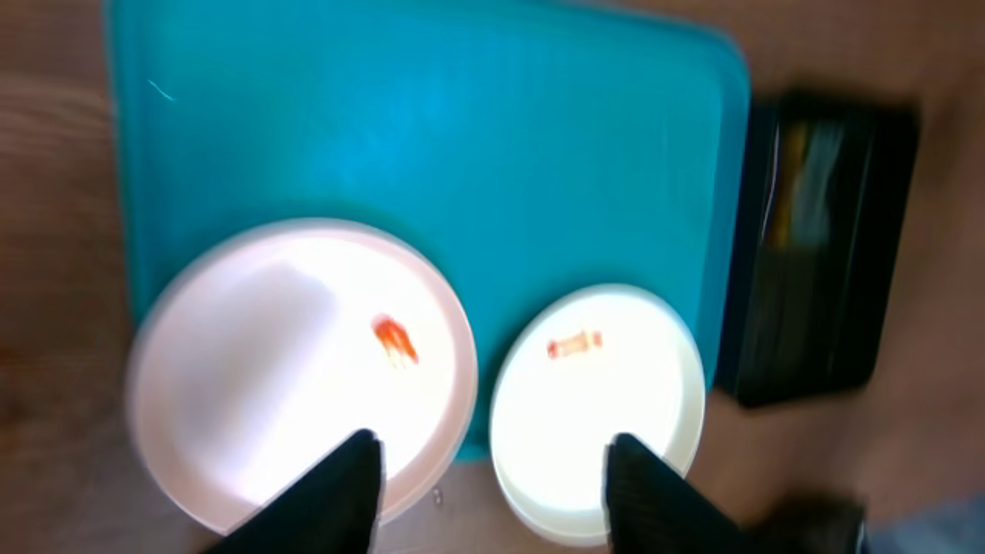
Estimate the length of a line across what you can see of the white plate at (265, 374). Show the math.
True size: about 18.6 cm
Opposite edges: (129, 387), (475, 360)
Size in the image = sqrt((475 - 129)^2 + (387 - 360)^2) = 347 px
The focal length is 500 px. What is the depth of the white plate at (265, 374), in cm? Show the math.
Depth = focal length * true size / size in the image = 500 * 18.6 / 347 = 26.8 cm
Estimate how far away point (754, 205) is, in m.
0.40
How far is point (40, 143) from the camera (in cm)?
23.4
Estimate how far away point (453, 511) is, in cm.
36.4
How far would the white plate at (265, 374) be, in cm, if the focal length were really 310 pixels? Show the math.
Depth = focal length * true size / size in the image = 310 * 18.6 / 347 = 16.6 cm
